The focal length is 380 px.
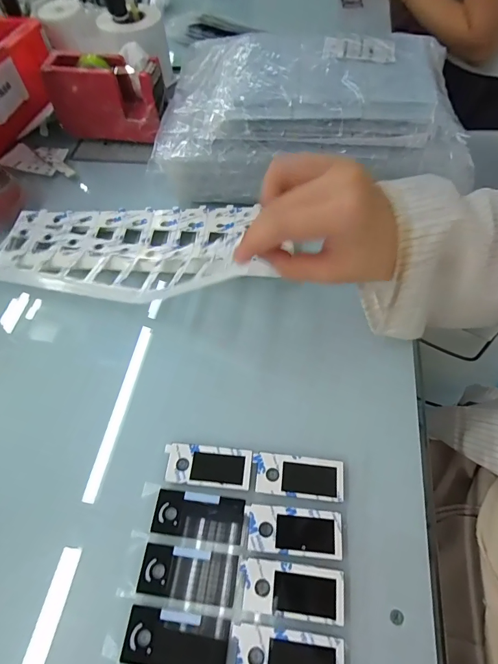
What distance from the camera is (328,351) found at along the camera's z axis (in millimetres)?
335

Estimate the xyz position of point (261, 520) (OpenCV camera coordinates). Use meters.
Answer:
(0.008, 0.124, 0.248)

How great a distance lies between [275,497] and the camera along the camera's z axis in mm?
255

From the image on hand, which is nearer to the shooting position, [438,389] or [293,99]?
[293,99]

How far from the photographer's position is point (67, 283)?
348 millimetres

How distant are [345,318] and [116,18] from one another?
464 mm

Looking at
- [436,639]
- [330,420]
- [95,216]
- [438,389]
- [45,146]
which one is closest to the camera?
[436,639]

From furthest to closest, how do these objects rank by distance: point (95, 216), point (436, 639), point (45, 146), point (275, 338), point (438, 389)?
point (438, 389) > point (45, 146) > point (95, 216) > point (275, 338) > point (436, 639)

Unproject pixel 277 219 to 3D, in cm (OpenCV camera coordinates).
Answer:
(1.8, -7.1, 23.9)

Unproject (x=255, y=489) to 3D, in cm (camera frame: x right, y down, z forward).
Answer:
(0.4, 10.8, 25.7)

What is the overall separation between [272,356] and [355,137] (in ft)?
0.699

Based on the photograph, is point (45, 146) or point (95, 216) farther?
point (45, 146)

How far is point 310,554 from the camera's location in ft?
0.777

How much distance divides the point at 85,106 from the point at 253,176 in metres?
0.240

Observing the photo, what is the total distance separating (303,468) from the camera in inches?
10.41

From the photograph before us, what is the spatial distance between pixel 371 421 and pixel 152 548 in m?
0.185

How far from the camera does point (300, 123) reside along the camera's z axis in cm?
34.0

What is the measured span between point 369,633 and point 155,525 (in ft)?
0.470

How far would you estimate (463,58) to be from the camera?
0.730 m

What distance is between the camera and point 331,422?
1.035 ft

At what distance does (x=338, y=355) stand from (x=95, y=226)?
0.903 feet

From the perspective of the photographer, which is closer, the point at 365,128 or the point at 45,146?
the point at 365,128

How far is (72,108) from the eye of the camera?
450 mm
